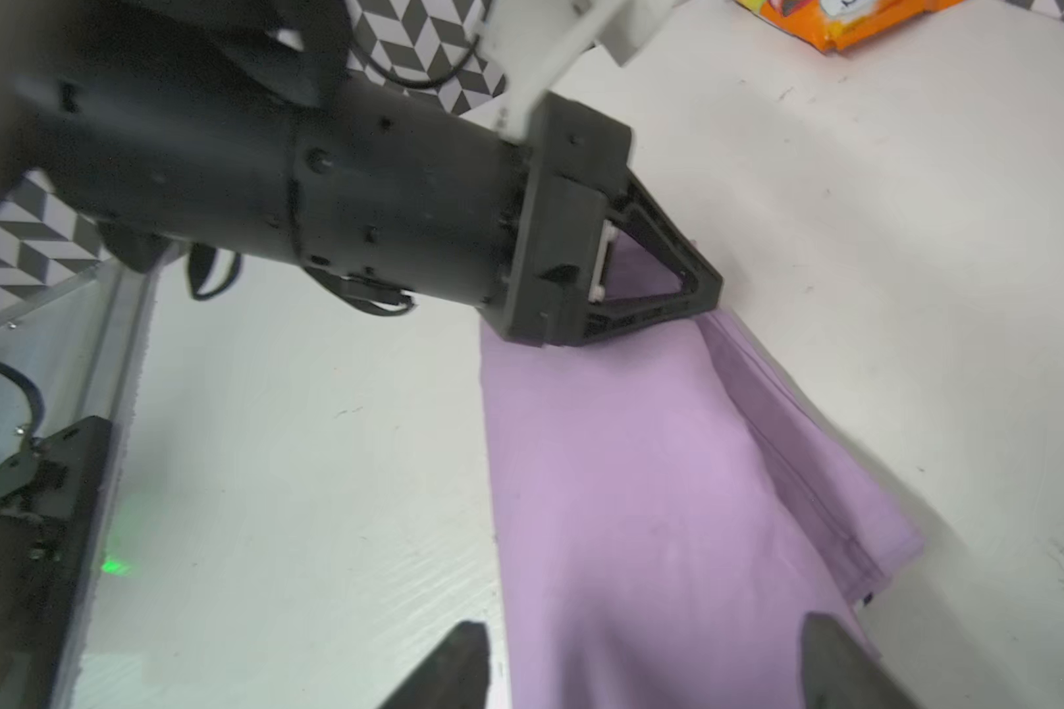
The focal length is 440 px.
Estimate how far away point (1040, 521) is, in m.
0.165
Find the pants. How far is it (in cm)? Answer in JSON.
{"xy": [636, 480], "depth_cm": 15.2}
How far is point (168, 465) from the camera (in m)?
0.285
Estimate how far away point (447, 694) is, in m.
0.073
